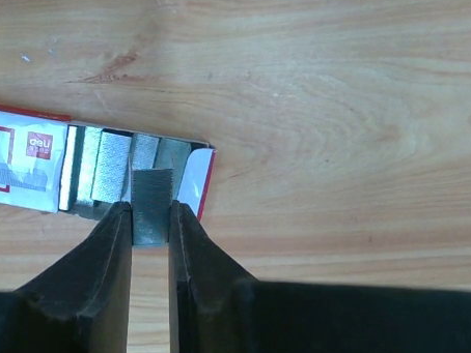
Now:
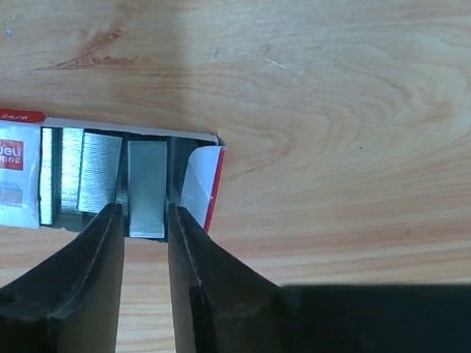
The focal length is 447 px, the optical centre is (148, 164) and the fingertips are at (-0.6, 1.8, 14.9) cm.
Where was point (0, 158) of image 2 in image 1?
[33, 149]
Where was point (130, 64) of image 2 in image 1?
[142, 81]
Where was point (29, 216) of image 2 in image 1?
[50, 201]
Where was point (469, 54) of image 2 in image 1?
[409, 87]
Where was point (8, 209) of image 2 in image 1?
[34, 193]
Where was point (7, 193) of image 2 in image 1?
[35, 178]
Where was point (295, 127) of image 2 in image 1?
[272, 140]
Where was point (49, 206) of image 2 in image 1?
[67, 193]
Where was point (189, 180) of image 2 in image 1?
[186, 178]
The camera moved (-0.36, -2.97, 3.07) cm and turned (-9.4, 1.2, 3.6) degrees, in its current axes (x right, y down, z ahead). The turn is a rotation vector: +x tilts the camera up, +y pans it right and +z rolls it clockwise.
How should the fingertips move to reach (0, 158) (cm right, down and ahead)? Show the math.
In image 1: (33, 149)
Lens distortion: small
Without the rotation = (33, 149) rotated by (9.4, -1.2, -3.6) degrees = (18, 82)
Shift in y = 82 - 158 = -76 px
Pixels from centre = 82 - 164 = -82 px
Depth = (focal length · move down - pixels from centre · move ahead) / shift = (447 · (-2.97) - (-82) · 3.07) / (-76) = (-1327.59 - (-251.74)) / (-76) = -1075.85 / (-76) = 14.2 cm
Right of the camera = (x - centre x) · depth / focal length = (0 - 148) · 14.2 / 447 = -4.7 cm
Down from the camera = (y - centre y) · depth / focal length = (158 - 164) · 14.2 / 447 = -0.2 cm
Offset = (right, down, depth) - fingertips = (-4.7, -0.2, 14.2) - (-0.6, 1.8, 14.9) = (-4.1, -2.0, -0.7) cm
Between the fingers? no
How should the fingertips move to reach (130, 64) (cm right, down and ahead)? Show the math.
In image 1: (142, 81)
Lens distortion: small
Without the rotation = (142, 81) rotated by (9.4, -1.2, -3.6) degrees = (124, 3)
Shift in y = 3 - 64 = -61 px
Pixels from centre = 3 - 164 = -161 px
Depth = (focal length · move down - pixels from centre · move ahead) / shift = (447 · (-2.97) - (-161) · 3.07) / (-61) = (-1327.59 - (-494.27)) / (-61) = -833.32 / (-61) = 13.7 cm
Right of the camera = (x - centre x) · depth / focal length = (130 - 148) · 13.7 / 447 = -0.6 cm
Down from the camera = (y - centre y) · depth / focal length = (64 - 164) · 13.7 / 447 = -3.1 cm
Offset = (right, down, depth) - fingertips = (-0.6, -3.1, 13.7) - (-0.6, 1.8, 14.9) = (0.0, -4.9, -1.2) cm
Between the fingers? no
